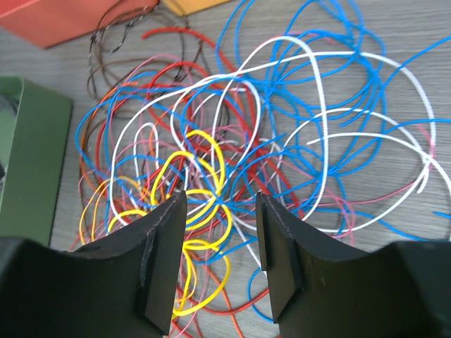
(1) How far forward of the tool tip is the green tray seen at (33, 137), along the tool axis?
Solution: About 4.6 inches.
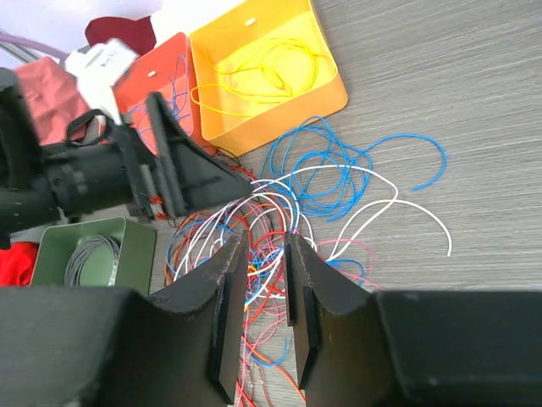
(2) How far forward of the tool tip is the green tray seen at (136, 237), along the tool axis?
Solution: About 6.5 inches.
